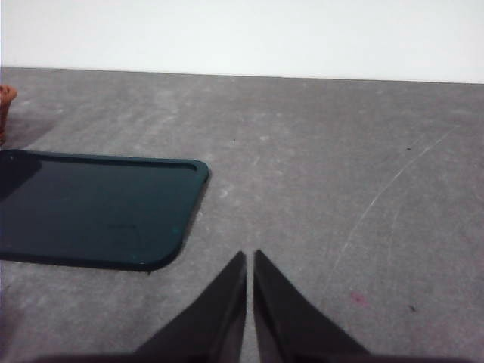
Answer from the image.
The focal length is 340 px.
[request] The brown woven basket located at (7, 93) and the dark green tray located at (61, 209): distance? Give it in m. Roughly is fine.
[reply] 0.21
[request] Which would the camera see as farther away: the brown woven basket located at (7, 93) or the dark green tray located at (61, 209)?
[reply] brown woven basket
